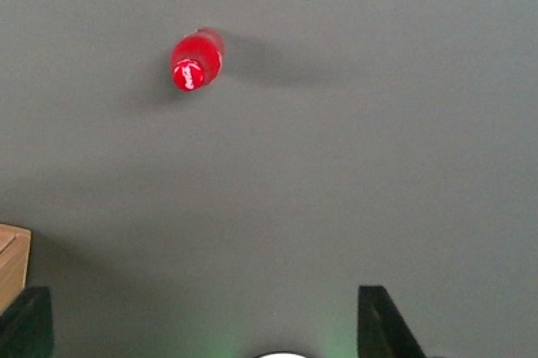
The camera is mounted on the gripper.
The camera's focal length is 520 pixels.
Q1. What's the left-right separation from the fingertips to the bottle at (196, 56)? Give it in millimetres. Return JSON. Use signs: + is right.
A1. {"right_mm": -24}

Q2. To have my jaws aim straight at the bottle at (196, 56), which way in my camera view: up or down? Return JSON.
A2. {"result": "up"}

